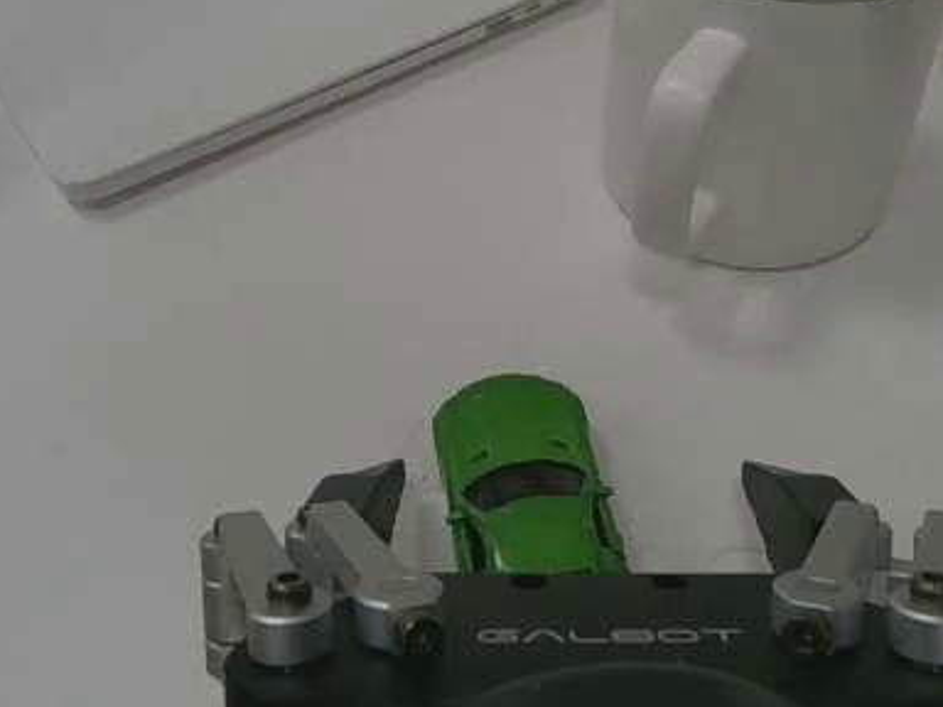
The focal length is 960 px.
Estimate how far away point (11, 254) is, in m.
0.278
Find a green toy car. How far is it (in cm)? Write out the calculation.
Location: (526, 494)
Endpoints: (447, 495), (594, 467)
Apparent size = sqrt((594 - 447)**2 + (495 - 467)**2) = 150 px
Physical size ~ 3.2 cm
Depth = focal length * physical size / apparent size = 960 * 3.2 / 150 = 20.5 cm
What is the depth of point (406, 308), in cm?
26.4
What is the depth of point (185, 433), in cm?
23.6
